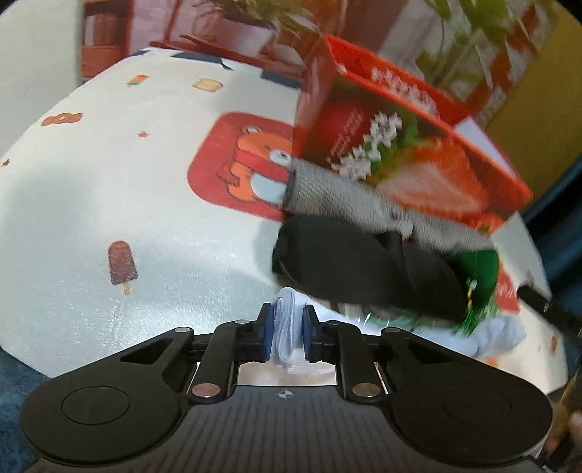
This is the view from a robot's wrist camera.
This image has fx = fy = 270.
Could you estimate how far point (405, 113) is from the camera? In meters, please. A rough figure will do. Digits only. 0.20
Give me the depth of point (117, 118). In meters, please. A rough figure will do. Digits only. 0.25
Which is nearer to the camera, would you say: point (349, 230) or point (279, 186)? point (349, 230)
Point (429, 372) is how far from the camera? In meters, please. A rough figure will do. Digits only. 0.06
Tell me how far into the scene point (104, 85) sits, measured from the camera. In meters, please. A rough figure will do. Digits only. 0.29
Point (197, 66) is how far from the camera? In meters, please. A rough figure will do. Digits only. 0.40
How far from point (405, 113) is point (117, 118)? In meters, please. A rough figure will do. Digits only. 0.31
